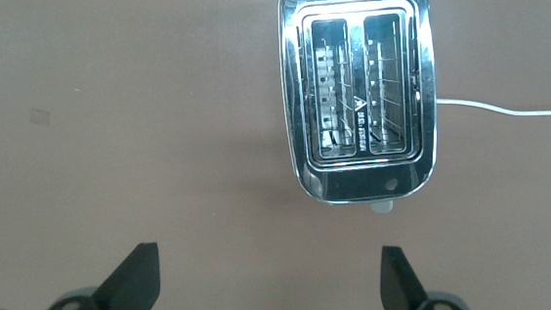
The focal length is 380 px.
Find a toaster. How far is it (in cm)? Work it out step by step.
Pixel: (357, 80)
Opposite edges: (281, 87), (434, 73)
Size in pixels = sqrt((434 - 281)^2 + (87 - 73)^2) = 154 px
Real size ≈ 15.5 cm
Distance from the camera = focal length * real size / size in pixels = 380 * 15.5 / 154 = 38.2 cm
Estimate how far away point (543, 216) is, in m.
0.588
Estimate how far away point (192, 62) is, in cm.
56.1
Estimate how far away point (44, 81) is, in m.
0.565
